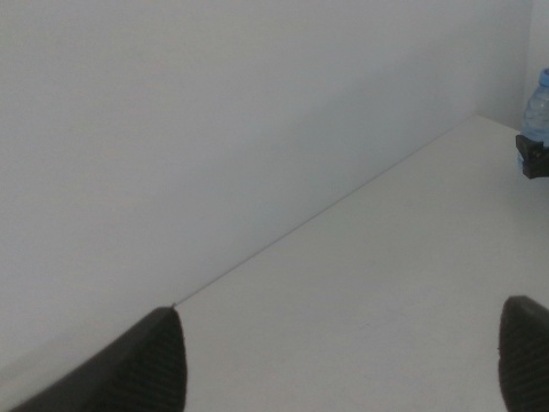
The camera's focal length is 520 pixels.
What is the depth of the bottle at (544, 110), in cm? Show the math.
True size ≈ 11.2 cm
Opposite edges: (544, 69), (544, 147)
Size in pixels = 147 - 69 = 78 px
Depth = focal length × true size / size in pixels = 520 × 11.2 / 78 = 74.7 cm
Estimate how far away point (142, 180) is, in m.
0.609
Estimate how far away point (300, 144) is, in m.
0.736
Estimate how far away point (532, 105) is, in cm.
74.8
